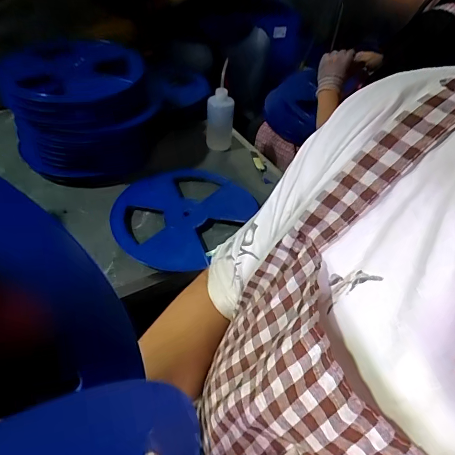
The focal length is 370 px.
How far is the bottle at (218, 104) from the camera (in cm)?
98.1
